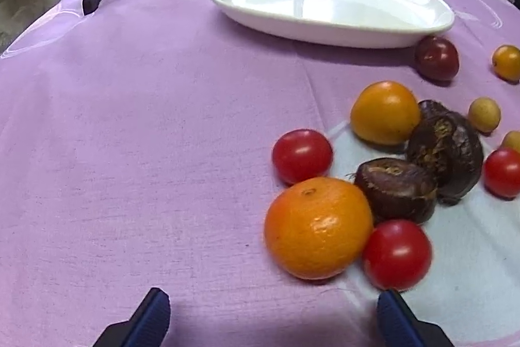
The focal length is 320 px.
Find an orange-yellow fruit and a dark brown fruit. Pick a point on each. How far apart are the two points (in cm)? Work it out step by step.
Orange-yellow fruit: pixel (318, 223), depth ≈ 11.2 cm
Dark brown fruit: pixel (444, 144), depth ≈ 13.3 cm
Gap across the image ≈ 7.5 cm
Depth gap = 13.3 − 11.2 = 2.1 cm
Straight-line distance = √(gap across the image² + depth gap²) = √(7.5² + 2.1²) = 7.8 cm
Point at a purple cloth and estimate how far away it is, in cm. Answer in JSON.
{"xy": [112, 149], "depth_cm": 18.0}
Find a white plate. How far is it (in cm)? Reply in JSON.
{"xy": [332, 4], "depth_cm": 29.7}
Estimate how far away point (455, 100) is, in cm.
20.9
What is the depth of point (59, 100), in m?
0.215
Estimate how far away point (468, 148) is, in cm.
12.9
